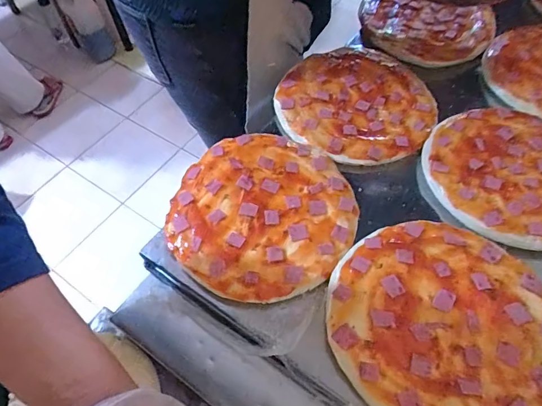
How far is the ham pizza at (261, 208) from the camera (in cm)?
44.4
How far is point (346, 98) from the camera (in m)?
0.534
